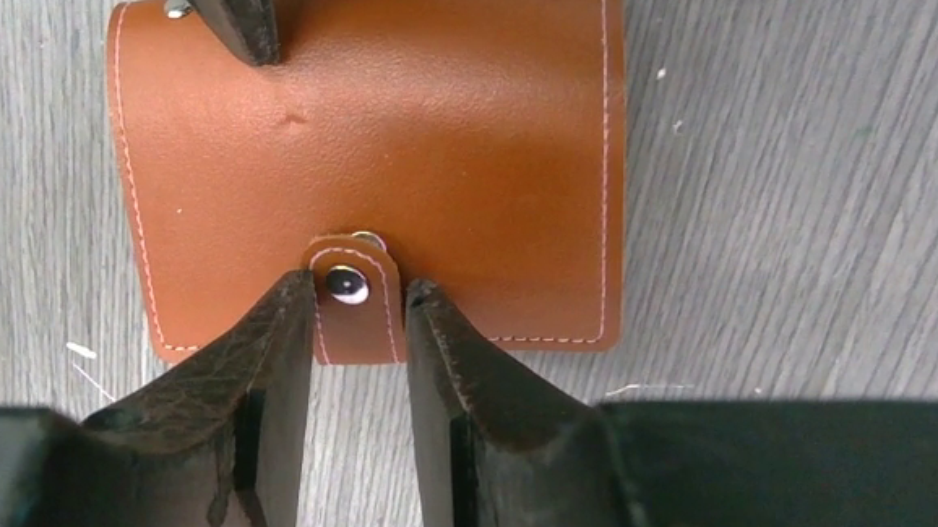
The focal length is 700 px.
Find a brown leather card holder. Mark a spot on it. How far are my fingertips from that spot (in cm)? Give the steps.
Where the fingertips would meet: at (357, 291), depth ≈ 14.9 cm
Brown leather card holder: at (424, 137), depth ≈ 13.7 cm
Forward = object depth − fingertip depth = 13.7 − 14.9 = -1.2 cm
Right of the fingertips ≈ 1.3 cm
Down from the fingertips ≈ -3.2 cm
Total distance = √(forward² + right² + down²) = √((-1.2)² + 1.3² + (-3.2)²) = 3.7 cm
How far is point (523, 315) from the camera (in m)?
0.15
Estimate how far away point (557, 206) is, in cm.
13.7
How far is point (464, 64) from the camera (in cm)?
13.2
